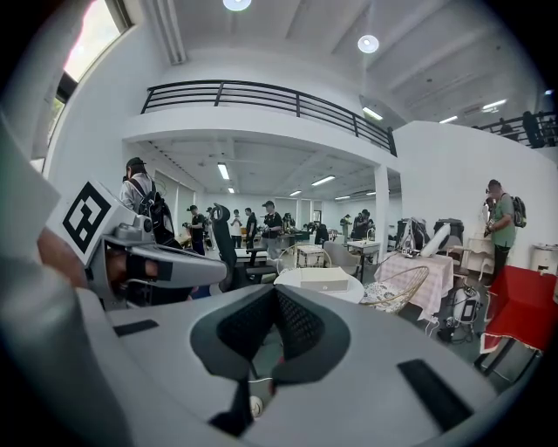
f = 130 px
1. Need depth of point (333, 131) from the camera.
Approximately 214 cm.
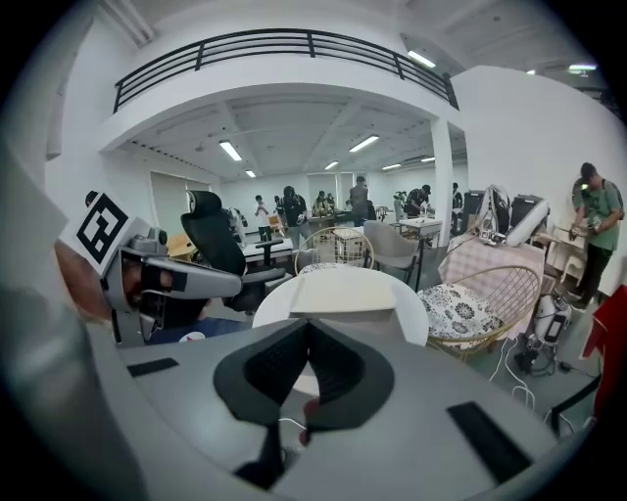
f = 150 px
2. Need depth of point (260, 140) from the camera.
Approximately 297 cm.
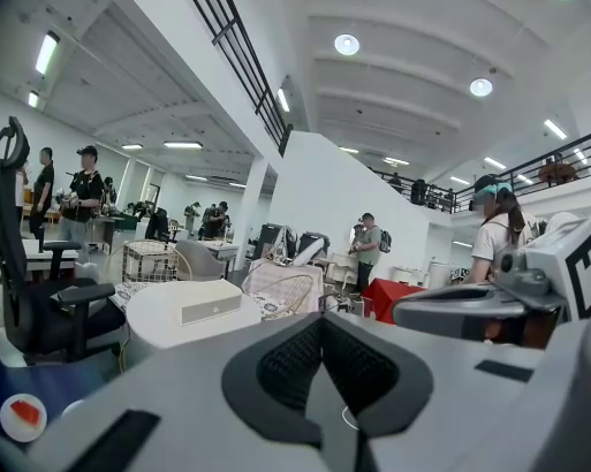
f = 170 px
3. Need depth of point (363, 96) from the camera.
Approximately 444 cm.
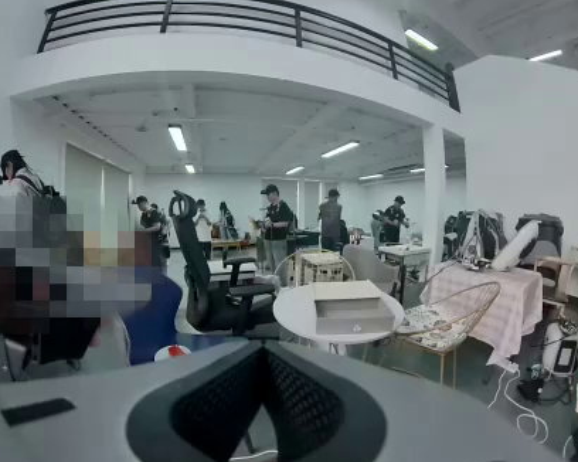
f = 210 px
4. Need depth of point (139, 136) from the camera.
Approximately 358 cm.
